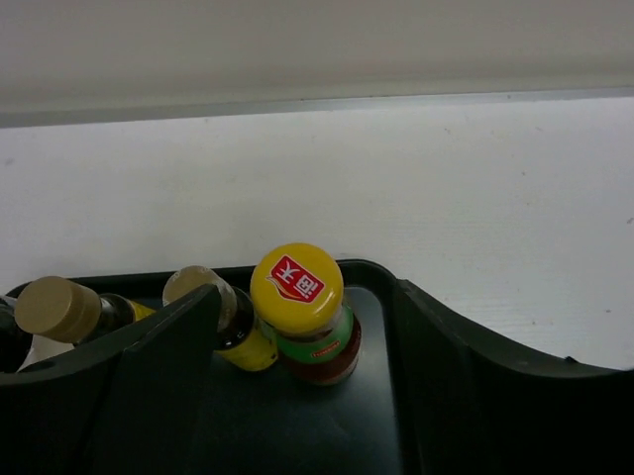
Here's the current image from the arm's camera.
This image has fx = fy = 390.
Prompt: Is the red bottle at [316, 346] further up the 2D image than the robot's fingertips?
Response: no

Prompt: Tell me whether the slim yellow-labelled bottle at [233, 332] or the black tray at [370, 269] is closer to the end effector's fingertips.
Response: the slim yellow-labelled bottle

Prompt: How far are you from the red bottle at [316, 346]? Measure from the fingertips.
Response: 32mm

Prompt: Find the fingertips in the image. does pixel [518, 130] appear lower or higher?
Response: higher

